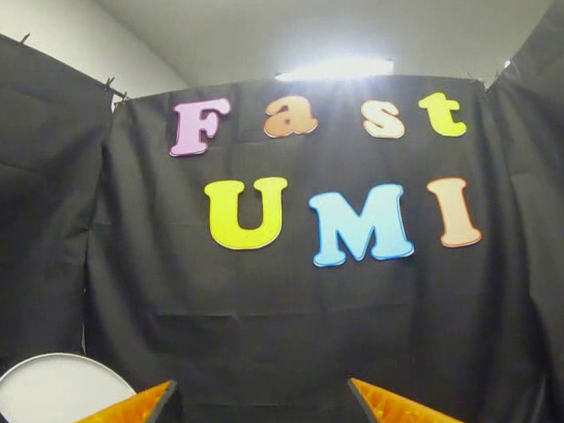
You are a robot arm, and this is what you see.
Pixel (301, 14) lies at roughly 8.1 ft from the camera.
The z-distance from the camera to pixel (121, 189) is 4.4 ft.
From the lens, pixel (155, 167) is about 4.6 ft away.
